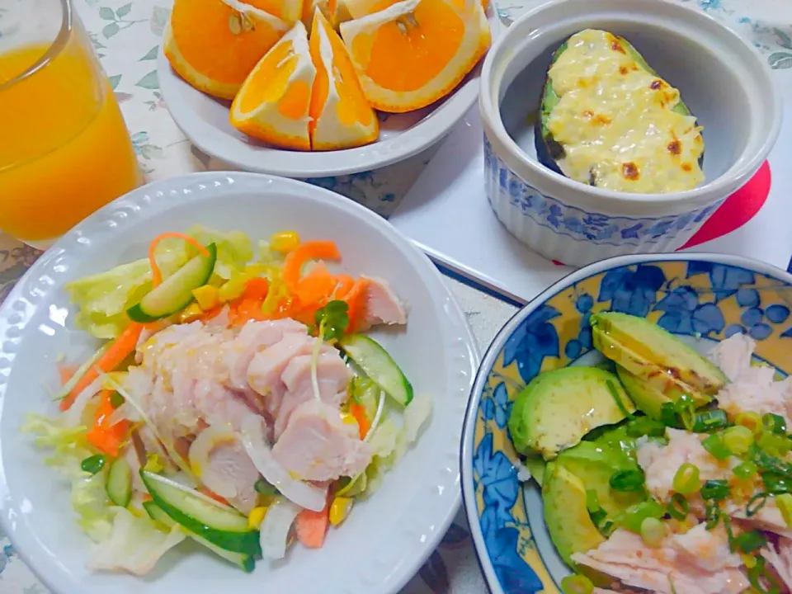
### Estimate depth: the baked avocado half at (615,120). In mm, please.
Somewhere near 389 mm.

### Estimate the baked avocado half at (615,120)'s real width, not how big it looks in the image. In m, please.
0.05 m, roughly.

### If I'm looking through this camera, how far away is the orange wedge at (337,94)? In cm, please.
It's 43 cm away.

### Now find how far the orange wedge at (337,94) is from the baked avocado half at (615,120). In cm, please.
I get 12 cm.

